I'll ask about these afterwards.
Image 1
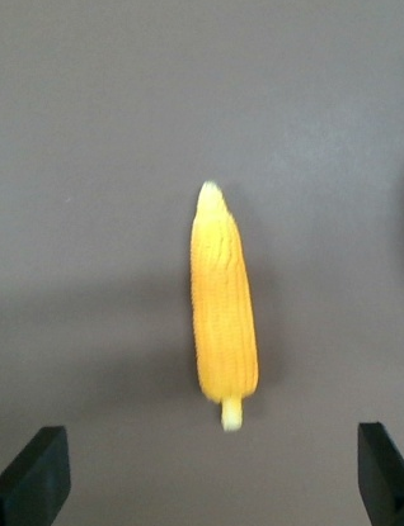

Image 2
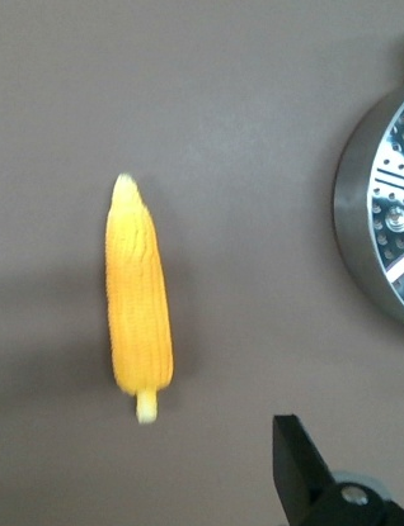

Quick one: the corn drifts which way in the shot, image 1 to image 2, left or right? Left.
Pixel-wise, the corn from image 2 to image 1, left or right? Right.
